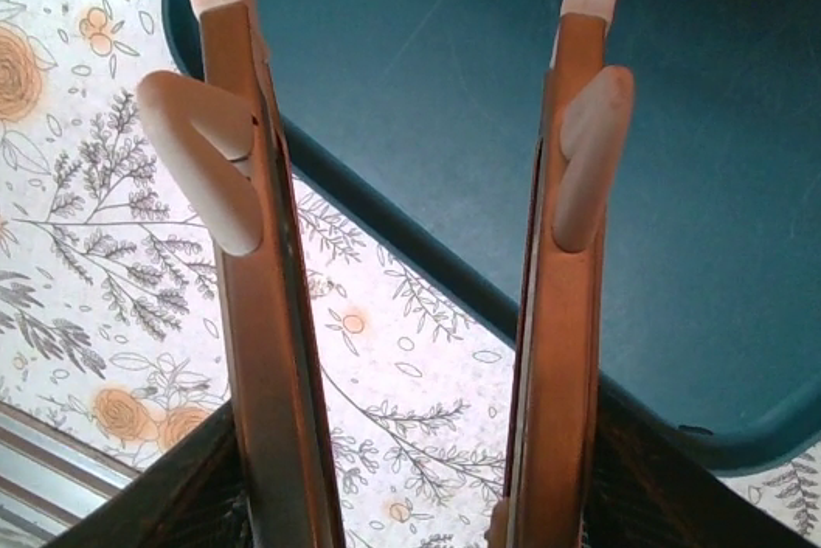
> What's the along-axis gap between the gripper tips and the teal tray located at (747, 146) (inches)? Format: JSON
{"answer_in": 4}
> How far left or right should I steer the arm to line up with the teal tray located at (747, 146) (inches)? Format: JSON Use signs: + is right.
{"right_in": 4}
